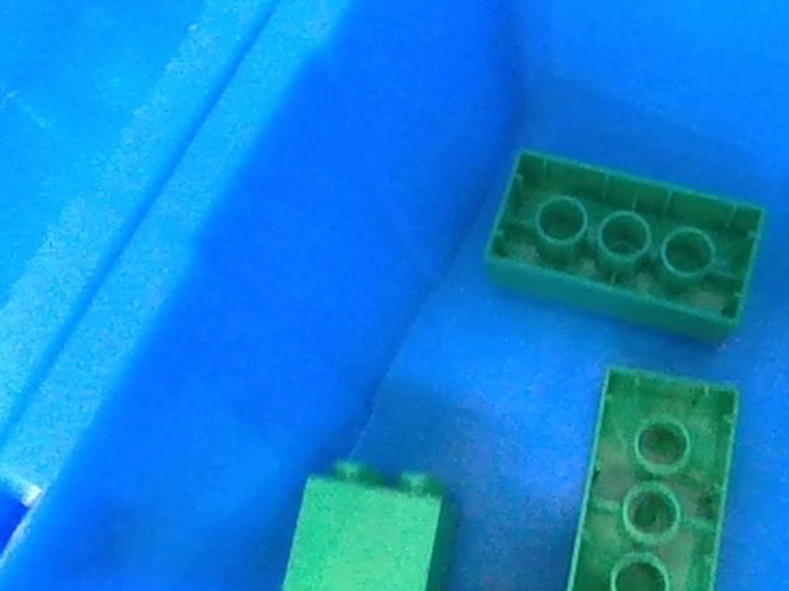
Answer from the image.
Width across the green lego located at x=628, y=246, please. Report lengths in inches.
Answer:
about 1.4 in
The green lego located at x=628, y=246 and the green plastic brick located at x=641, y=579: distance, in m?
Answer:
about 0.083 m
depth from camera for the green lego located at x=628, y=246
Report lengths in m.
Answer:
about 0.216 m
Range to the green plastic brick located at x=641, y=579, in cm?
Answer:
about 19.2 cm
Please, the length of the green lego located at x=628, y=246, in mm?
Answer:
about 63 mm
